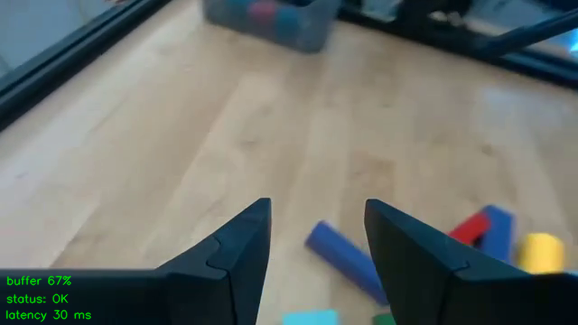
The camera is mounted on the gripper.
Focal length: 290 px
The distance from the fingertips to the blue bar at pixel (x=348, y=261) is 11.9 cm.
